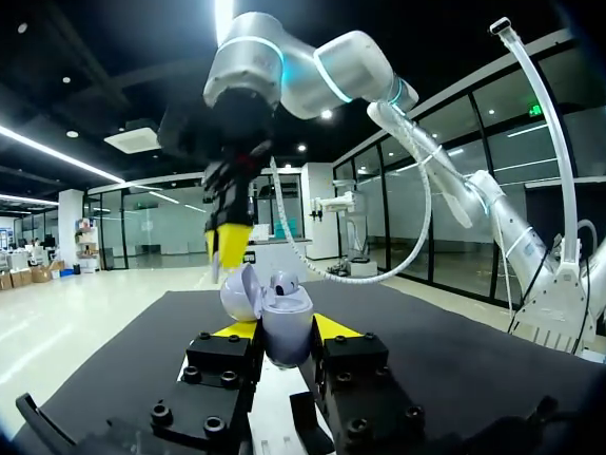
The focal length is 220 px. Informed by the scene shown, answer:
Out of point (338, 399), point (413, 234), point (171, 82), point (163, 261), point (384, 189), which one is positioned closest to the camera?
point (338, 399)

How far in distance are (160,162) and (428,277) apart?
5038 mm

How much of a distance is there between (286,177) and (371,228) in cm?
209.8

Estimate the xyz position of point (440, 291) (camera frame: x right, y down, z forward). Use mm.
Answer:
(1667, 763, 2240)

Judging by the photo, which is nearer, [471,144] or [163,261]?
[471,144]

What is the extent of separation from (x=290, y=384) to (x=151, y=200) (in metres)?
5.27

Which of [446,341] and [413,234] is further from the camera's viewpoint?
[413,234]

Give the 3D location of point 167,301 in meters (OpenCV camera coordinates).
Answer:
(-0.397, 0.215, 0.537)

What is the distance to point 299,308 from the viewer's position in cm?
10.8

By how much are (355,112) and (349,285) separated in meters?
3.03

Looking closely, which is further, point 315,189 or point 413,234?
point 315,189

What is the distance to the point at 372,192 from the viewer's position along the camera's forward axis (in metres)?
3.87

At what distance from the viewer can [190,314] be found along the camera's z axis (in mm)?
456

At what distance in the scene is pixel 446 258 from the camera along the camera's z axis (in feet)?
7.75

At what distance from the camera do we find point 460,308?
65.52 inches

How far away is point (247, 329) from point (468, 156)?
291.5 cm

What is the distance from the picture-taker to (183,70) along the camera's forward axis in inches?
66.71

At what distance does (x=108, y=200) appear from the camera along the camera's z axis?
12.400ft

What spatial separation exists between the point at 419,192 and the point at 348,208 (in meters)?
1.09

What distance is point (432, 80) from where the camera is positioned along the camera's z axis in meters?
1.96

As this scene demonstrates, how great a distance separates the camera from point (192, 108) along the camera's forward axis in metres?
0.16

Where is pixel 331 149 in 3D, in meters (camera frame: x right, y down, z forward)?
(0.572, -1.551, 4.212)

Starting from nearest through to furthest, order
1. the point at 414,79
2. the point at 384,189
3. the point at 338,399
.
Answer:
the point at 338,399 → the point at 414,79 → the point at 384,189
